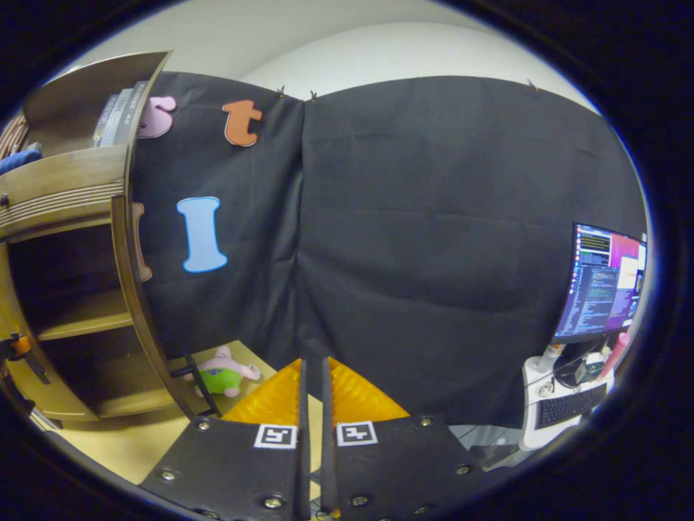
[request] Depth estimate for the surface at 470,346, please. Measure in centimetres. Digits only.
[reply] 66.2
[request] From the viewpoint of this shot, is the surface at 436,316 under 50 cm away? (Y/N)
[reply] N
[request] Next, the distance between the surface at 436,316 and the surface at 335,284. Measure in centimetres. Digits only.
[reply] 44.9
[request] Which is more close to camera, the surface at 269,153 or the surface at 306,287?
[reply] surface at 269,153
[request] Could you estimate how far the surface at 366,239 is from the camera? Measure in centimetres. Digits only.
[reply] 85.8
[request] What depth would a depth sensor at the camera report for the surface at 147,294? Measure in centimetres. Digits only.
[reply] 57.6
[request] distance from camera to the surface at 335,284? Measure in centimetres. Digits only.
[reply] 98.0
[request] how far the surface at 366,239 from the surface at 269,153
Measure in centimetres. Digits only.
[reply] 62.0
